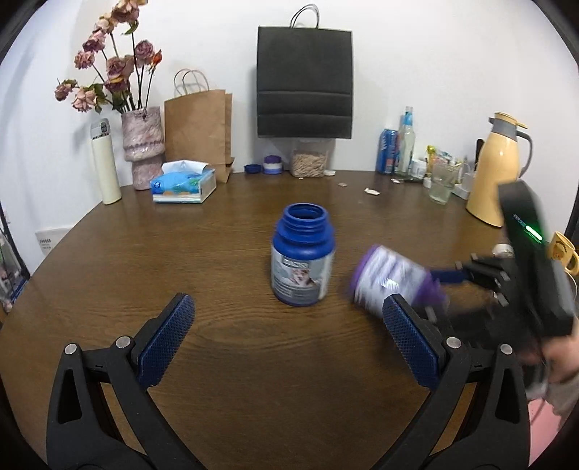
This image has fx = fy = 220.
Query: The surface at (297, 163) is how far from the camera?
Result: About 0.611 m.
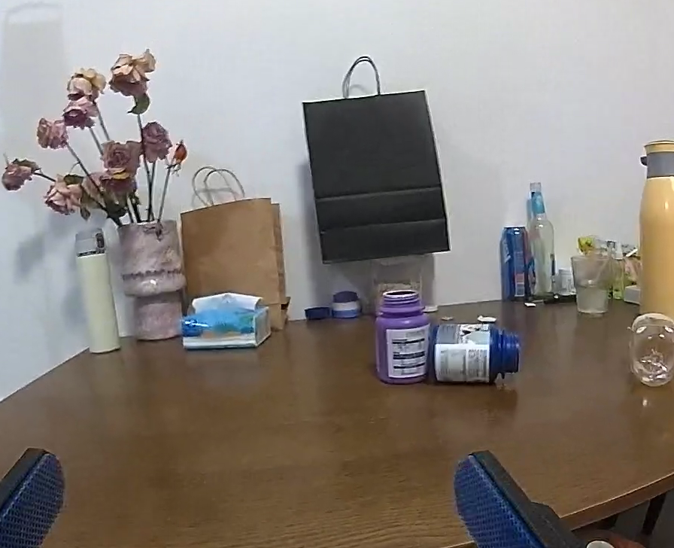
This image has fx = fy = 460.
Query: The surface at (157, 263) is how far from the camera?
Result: About 0.848 m.
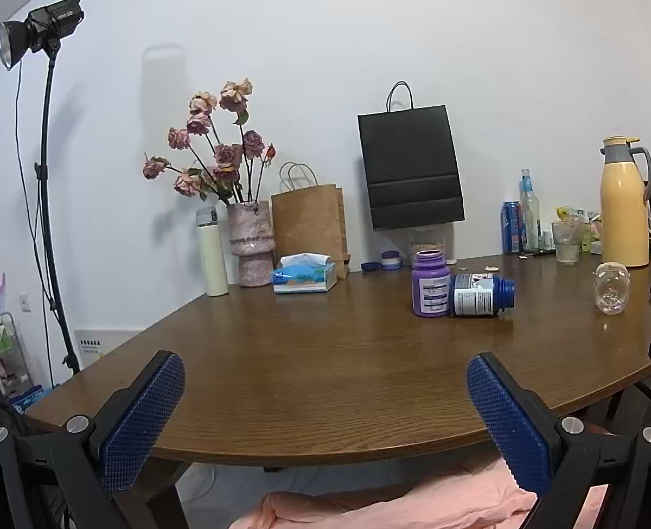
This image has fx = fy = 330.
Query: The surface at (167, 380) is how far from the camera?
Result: About 0.093 m.
